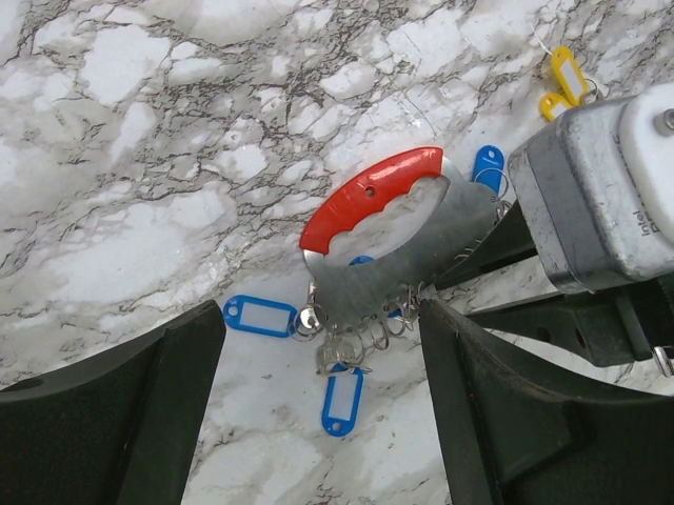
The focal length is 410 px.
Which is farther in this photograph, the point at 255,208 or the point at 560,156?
the point at 255,208

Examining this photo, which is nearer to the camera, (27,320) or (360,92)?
(27,320)

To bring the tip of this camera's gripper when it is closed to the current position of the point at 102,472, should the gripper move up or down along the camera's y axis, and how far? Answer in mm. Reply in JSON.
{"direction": "down", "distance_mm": 20}

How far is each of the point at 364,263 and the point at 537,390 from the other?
0.211 meters

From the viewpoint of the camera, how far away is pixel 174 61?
0.262 metres

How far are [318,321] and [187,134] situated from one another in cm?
14.7

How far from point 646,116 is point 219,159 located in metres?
0.231

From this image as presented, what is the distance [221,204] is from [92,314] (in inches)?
4.00

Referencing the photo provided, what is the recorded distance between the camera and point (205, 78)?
266mm

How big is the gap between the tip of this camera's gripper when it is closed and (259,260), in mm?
127

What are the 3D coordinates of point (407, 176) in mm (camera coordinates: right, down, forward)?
(45, -56, 284)

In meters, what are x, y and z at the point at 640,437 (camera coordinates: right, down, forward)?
(0.034, 0.021, 0.047)

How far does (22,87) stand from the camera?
245 mm

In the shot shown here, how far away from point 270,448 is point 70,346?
136 millimetres

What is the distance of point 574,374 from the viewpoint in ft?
0.268

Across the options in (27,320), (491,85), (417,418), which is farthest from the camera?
(491,85)

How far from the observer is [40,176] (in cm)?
24.4

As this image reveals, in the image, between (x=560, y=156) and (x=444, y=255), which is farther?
(x=444, y=255)

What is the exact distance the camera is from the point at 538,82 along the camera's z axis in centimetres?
31.3

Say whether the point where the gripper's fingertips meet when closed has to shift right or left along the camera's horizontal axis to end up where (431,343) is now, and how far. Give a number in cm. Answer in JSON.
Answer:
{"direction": "right", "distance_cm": 3.7}

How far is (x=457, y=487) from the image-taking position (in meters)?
0.107

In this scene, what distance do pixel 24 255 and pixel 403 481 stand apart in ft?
0.914

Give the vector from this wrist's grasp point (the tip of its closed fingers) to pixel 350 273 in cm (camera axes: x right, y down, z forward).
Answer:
(1.3, -0.8, 12.7)

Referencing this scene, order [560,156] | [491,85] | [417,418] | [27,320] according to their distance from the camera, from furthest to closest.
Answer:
[491,85] > [417,418] > [27,320] > [560,156]

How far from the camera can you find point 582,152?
0.090 metres

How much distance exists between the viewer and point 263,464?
0.857 feet

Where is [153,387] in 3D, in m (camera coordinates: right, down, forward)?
(-0.042, 0.029, 0.093)
